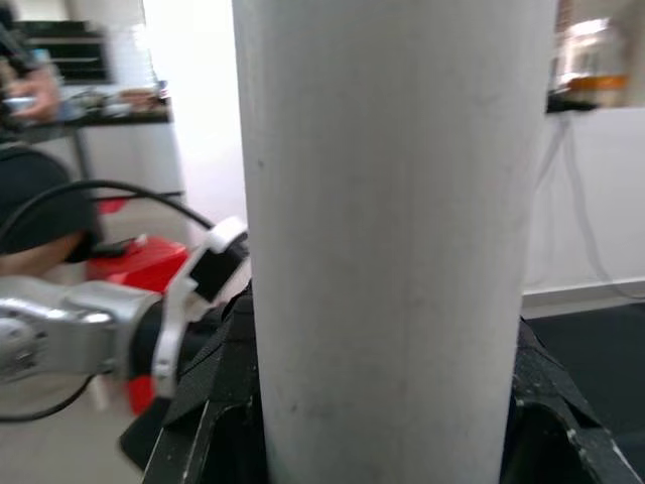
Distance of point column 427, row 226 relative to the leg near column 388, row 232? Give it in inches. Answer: They're about 0.2 in apart.
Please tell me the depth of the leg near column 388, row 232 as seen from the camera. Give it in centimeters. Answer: Approximately 4.9 cm.
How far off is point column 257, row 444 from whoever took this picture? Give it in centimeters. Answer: Roughly 6.2 cm.
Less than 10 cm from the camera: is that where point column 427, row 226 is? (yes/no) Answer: Yes.
